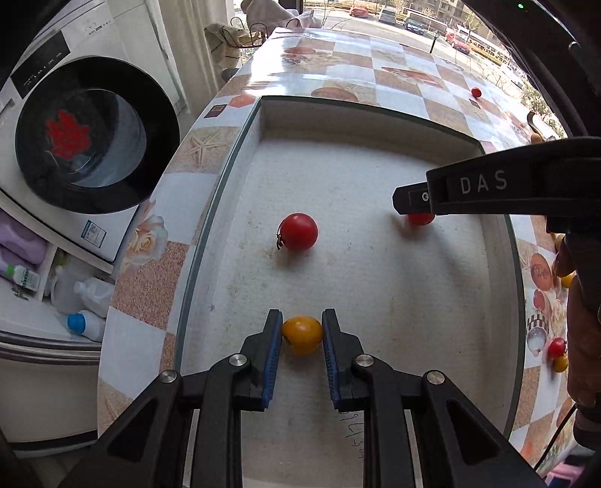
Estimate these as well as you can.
Q: What's the distance to the yellow tomato at [302, 335] from the camera position? In inches, please. No need to be exact.
A: 4
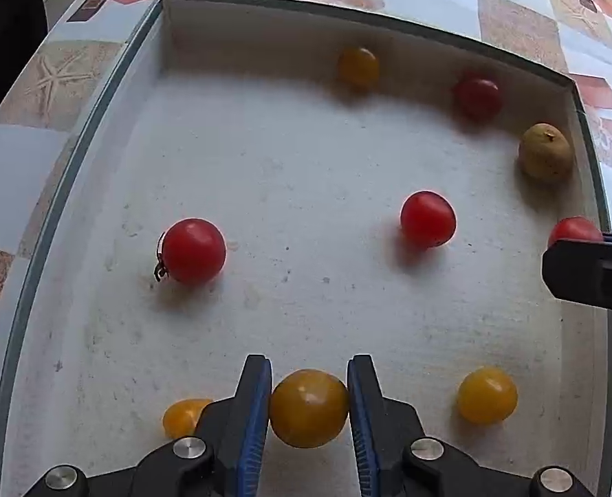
Q: What's the distance to the brown longan at [547, 152] from the camera position? In inches, please. No need to be exact.
A: 7
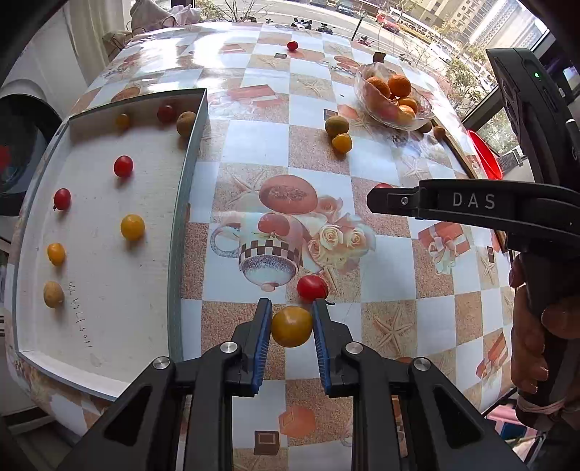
Q: What's the distance to the red tomato at [312, 287] from the camera position? In inches, please. No need to be exact.
A: 7
